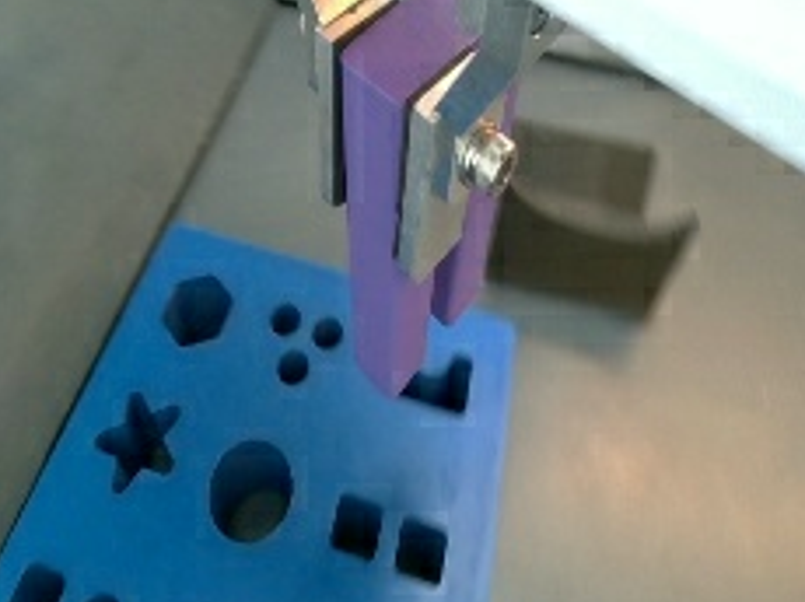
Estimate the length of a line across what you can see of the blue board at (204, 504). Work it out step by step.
True size ≈ 23.5 cm
Opposite edges: (35, 486), (494, 535)
Size in the image = sqrt((494 - 35)^2 + (535 - 486)^2) = 462 px
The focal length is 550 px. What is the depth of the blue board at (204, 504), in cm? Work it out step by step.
Depth = focal length * true size / size in the image = 550 * 23.5 / 462 = 28.0 cm
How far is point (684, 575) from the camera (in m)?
0.310
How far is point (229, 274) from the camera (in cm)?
34.7
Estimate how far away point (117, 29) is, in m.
0.414
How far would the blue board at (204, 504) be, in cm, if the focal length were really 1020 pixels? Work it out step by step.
Depth = focal length * true size / size in the image = 1020 * 23.5 / 462 = 51.9 cm
